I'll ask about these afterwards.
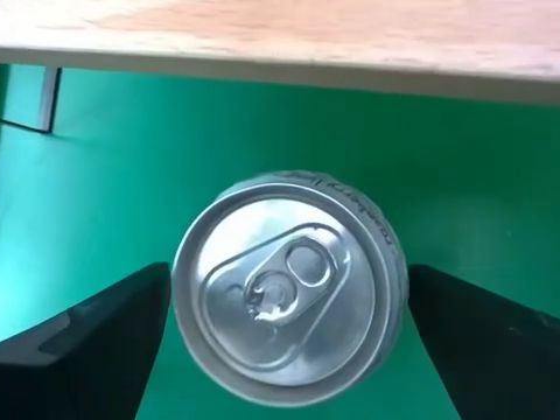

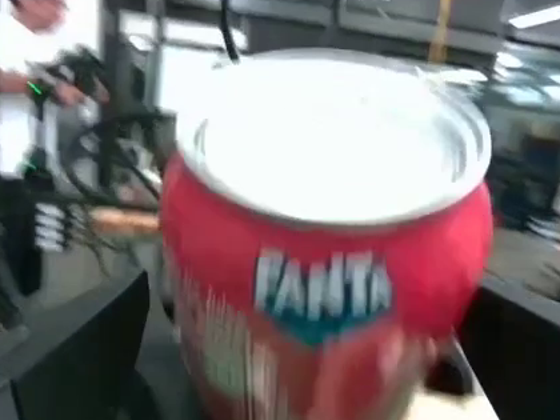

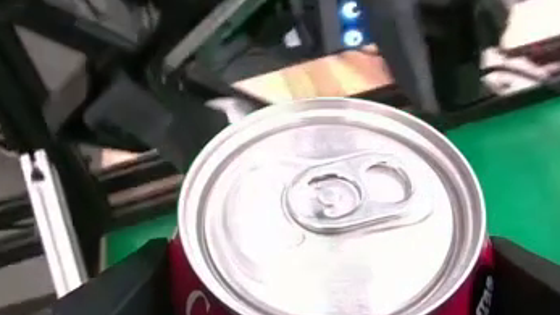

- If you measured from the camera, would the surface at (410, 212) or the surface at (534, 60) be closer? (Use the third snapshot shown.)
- The surface at (410, 212).
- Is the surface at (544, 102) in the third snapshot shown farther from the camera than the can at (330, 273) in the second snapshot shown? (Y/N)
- Y.
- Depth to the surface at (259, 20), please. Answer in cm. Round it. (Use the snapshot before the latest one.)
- 405 centimeters.
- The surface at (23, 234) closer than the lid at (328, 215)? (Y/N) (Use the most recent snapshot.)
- N.
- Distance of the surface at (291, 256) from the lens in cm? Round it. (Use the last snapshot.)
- 9 centimeters.
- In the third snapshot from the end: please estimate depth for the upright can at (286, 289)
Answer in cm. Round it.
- 8 centimeters.
